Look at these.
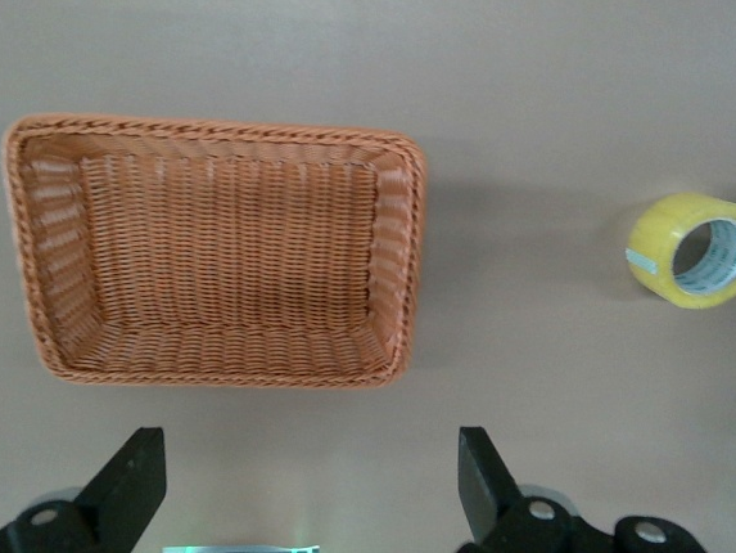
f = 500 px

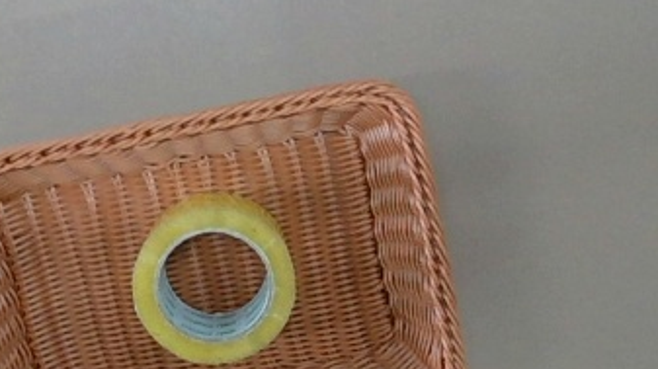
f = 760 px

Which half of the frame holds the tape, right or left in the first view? right
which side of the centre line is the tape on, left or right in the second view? left
